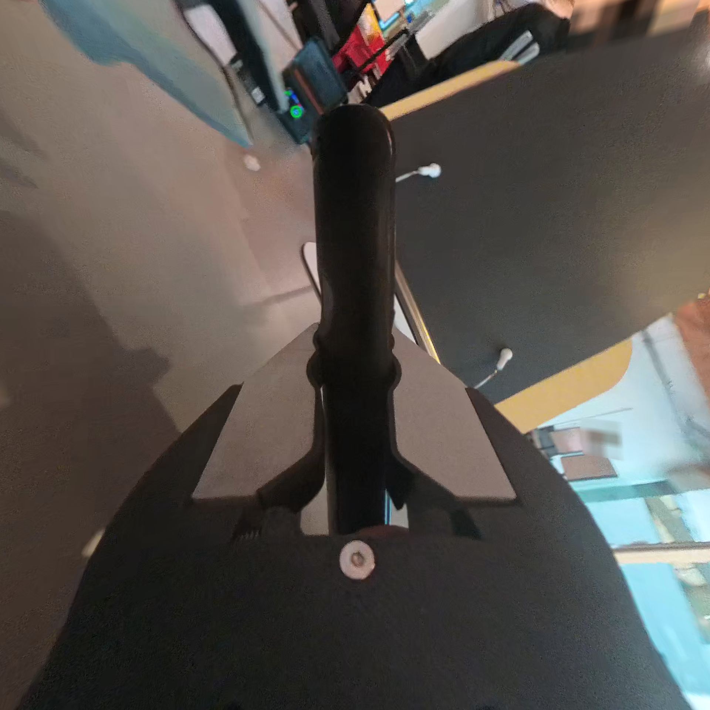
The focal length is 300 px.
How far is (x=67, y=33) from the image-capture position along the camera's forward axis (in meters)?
0.11

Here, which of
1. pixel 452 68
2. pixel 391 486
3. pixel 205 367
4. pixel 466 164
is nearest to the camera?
pixel 391 486

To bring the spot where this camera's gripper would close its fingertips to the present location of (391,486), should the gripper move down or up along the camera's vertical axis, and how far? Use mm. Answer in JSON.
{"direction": "down", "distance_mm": 48}

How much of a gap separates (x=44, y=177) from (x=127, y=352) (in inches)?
3.79

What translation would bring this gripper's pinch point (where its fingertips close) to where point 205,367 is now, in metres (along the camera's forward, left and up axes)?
(0.038, 0.095, -0.022)

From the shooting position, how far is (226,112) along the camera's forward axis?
117mm

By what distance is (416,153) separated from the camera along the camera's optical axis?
0.27 m

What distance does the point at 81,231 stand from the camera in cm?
15.7

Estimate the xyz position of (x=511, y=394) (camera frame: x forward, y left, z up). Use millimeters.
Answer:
(301, -159, -39)

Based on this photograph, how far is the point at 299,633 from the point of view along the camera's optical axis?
42mm

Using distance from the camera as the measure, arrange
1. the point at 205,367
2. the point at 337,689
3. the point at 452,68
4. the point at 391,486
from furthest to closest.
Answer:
the point at 452,68
the point at 205,367
the point at 391,486
the point at 337,689

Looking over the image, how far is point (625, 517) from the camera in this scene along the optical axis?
4780 millimetres

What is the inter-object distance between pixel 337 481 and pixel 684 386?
7.34 m

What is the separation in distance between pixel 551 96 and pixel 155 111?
0.35 m

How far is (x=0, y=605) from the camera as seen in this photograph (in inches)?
3.85

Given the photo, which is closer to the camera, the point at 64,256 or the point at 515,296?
the point at 64,256

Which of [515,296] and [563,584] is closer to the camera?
[563,584]

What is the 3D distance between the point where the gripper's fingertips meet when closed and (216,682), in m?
0.13

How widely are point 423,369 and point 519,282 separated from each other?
24.7 cm

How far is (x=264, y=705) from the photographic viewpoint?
0.04 m

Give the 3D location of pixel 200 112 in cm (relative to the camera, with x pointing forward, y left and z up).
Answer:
(11.4, 5.9, 9.3)

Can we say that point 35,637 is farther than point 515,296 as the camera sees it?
No

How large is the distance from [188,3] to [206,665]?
8.00 inches

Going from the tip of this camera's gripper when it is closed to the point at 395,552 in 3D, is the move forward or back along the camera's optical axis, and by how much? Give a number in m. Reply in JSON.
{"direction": "back", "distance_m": 0.102}

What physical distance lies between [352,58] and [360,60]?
83 mm

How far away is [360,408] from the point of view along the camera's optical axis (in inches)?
4.05

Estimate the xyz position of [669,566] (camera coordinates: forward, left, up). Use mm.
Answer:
(4255, -4493, -3024)
